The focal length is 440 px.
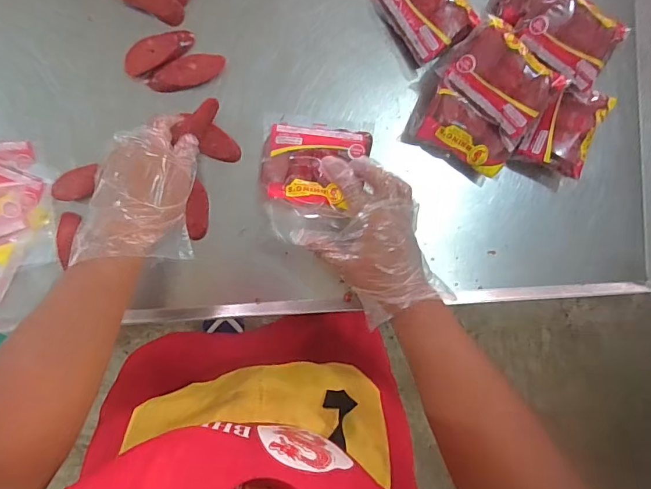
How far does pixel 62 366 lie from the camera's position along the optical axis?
38.4 centimetres

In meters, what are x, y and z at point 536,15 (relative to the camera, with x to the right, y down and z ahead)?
(0.267, -0.291, 0.556)

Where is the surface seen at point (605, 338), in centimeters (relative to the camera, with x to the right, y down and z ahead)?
(94.4, 31.3, 154.4)

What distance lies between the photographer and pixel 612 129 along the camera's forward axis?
650 millimetres

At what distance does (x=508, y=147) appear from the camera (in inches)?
22.79

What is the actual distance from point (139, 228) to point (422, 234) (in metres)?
0.375

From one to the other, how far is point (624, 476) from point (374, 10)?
1839mm

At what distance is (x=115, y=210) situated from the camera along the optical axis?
447 millimetres

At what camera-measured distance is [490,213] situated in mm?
634

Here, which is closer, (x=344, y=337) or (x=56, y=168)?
(x=56, y=168)

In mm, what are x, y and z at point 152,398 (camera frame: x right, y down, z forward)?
(-237, 210, 603)

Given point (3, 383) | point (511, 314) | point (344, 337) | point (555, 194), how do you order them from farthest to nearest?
point (511, 314)
point (344, 337)
point (555, 194)
point (3, 383)

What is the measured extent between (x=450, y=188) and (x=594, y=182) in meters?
0.219

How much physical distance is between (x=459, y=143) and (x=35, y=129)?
54.9 cm

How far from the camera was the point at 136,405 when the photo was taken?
1.966 ft

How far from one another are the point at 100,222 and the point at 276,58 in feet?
1.032

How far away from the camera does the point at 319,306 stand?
1.962 ft

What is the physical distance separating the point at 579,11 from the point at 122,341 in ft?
4.227

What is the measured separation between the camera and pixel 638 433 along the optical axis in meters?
1.615

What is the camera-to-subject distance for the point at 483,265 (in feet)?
2.091

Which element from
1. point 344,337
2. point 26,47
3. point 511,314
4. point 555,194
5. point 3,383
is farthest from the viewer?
point 511,314

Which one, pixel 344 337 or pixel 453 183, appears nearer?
pixel 453 183
